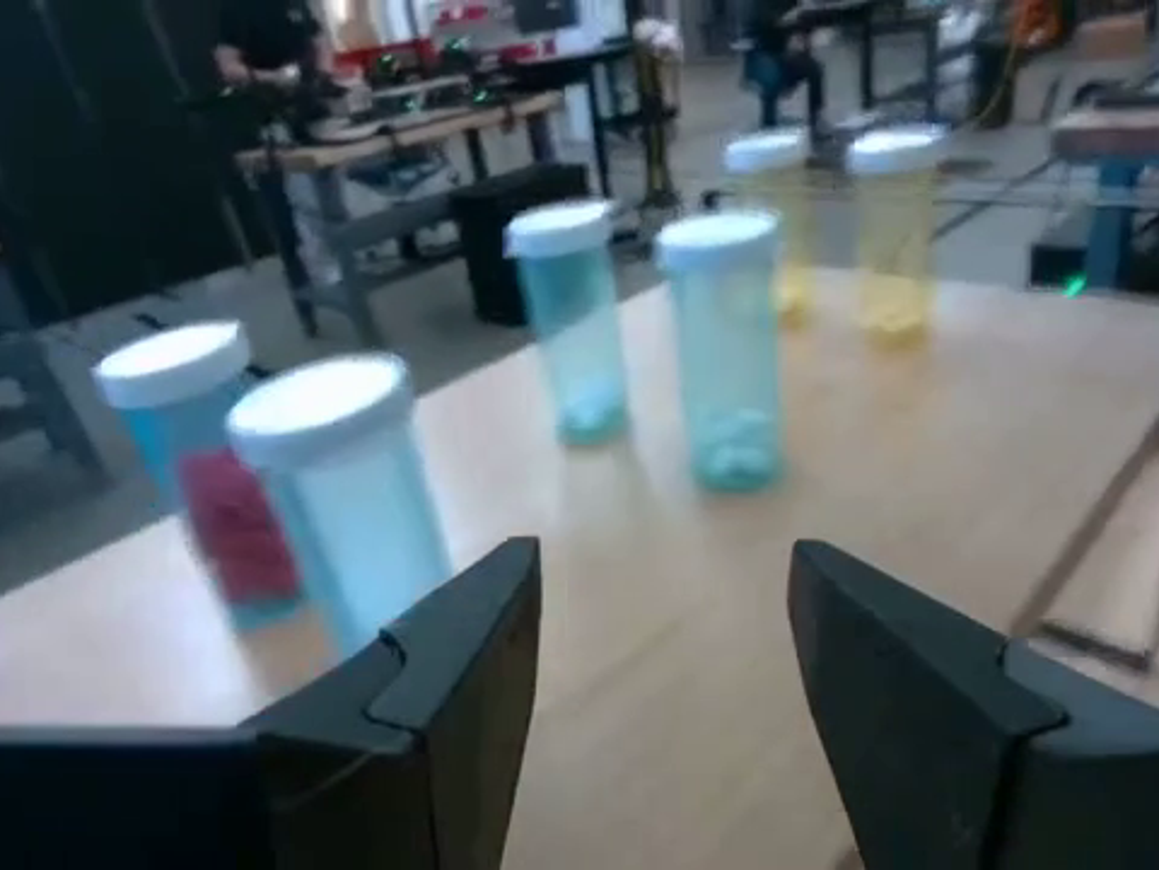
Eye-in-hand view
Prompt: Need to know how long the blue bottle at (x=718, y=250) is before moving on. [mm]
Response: 64

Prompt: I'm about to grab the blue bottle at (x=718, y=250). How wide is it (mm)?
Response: 23

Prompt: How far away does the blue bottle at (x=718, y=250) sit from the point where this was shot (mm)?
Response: 164

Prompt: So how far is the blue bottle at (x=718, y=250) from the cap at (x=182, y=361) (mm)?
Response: 109

